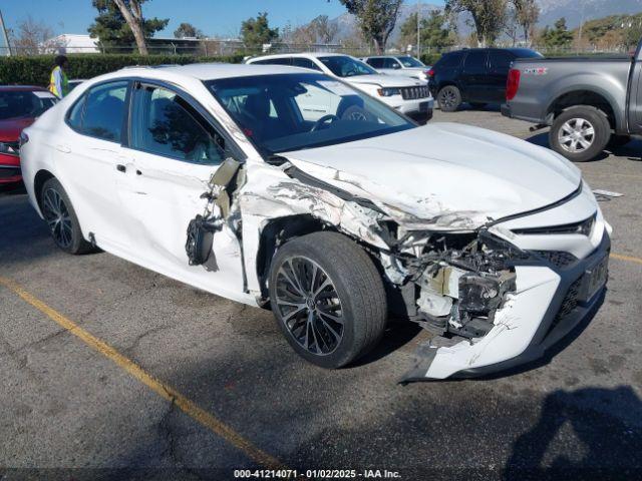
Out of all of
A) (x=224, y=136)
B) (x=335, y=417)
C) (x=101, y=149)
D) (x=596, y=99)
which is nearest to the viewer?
(x=335, y=417)

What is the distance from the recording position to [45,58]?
21.2 m

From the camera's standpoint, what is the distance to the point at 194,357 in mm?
3281

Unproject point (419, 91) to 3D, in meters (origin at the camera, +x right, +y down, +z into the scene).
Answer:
(2.13, -3.22, 11.49)

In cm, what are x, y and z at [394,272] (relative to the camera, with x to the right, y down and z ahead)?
(39, 17, 279)

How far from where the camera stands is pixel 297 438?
8.36 feet

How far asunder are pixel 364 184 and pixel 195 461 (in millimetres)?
1580

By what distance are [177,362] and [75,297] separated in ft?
4.79

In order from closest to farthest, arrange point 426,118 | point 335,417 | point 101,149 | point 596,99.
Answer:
point 335,417 → point 101,149 → point 596,99 → point 426,118

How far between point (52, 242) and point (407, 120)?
3.79m

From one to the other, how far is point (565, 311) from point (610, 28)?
245 ft

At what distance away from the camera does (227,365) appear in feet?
10.4

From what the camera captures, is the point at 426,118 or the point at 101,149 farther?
the point at 426,118

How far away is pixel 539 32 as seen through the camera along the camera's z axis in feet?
180

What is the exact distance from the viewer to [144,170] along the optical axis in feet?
12.0

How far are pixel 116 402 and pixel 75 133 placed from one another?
2.53 meters

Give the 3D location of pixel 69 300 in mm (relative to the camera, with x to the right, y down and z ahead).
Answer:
(-1966, 467, 4164)

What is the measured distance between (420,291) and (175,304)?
2.02 m

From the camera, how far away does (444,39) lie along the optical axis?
50312 mm

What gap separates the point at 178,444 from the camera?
256 cm

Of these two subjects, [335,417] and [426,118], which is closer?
[335,417]

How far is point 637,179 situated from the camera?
6.82 m

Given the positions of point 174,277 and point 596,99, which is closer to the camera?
point 174,277
